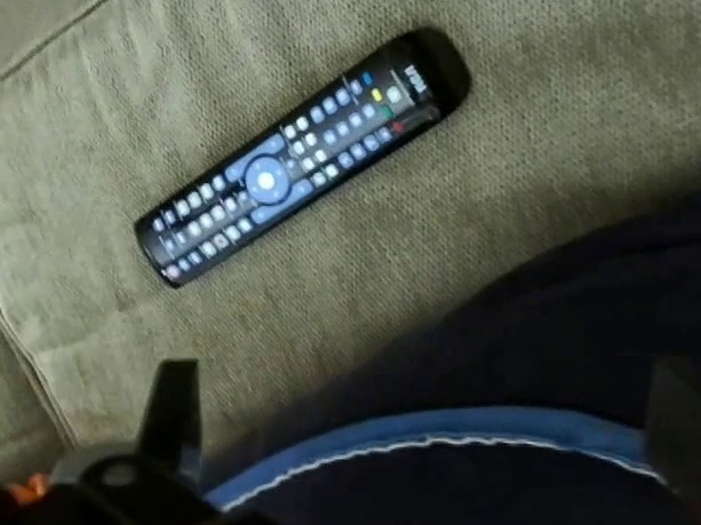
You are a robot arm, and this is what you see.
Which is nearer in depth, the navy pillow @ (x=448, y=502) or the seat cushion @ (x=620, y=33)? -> The navy pillow
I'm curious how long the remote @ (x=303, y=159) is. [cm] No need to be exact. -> 21 cm
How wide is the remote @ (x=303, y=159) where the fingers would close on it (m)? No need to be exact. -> 0.04 m
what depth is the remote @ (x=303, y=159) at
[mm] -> 436 mm
